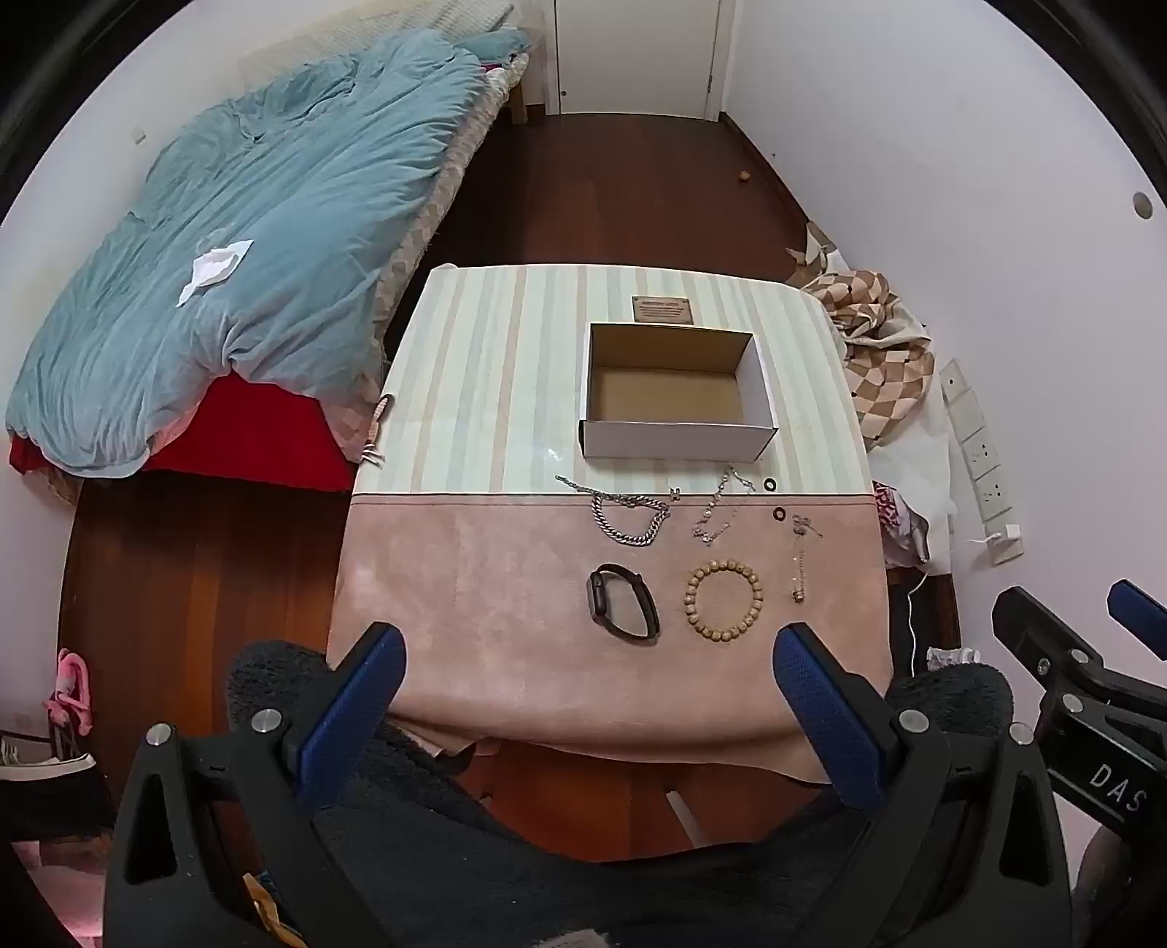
The black smartwatch at pixel (597, 587) measures 0.057 m across.
